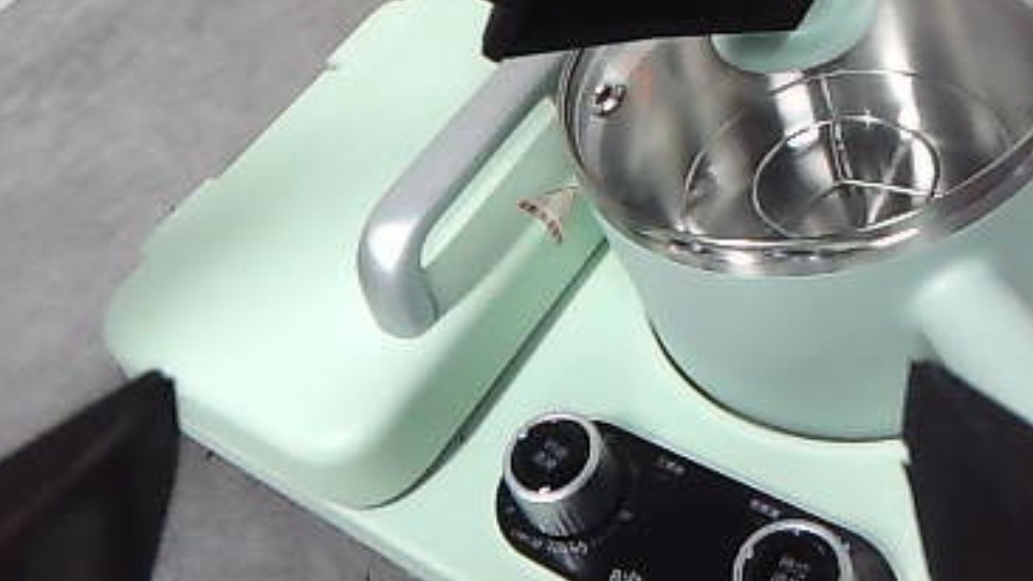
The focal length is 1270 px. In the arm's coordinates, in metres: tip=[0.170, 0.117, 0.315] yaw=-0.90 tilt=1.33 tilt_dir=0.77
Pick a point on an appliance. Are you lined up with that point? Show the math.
Appliance: at (461, 362)
Spot straight below the gripper: below the picture
Gap right in the picture ~ -0.109 m
Gap up in the picture ~ 0.215 m
Picture right, in the arm's axes = (cos(yaw), sin(yaw)) = (cos(-0.90), sin(-0.90)) = (0.622, -0.783)
Picture up, in the arm's axes = (-sin(yaw), cos(yaw)) = (0.783, 0.622)
Move = gap right * picture right + gap up * picture up = -0.109 * (0.622, -0.783) + 0.215 * (0.783, 0.622) = (0.101, 0.219) m
New position = tip + move = (0.170, 0.117) + (0.101, 0.219) = (0.271, 0.336) m
Distance to move = sqrt(0.101**2 + 0.219**2) = 0.241 m
Lined up (within 0.02 m)? 0.241 >= 0.02, so no
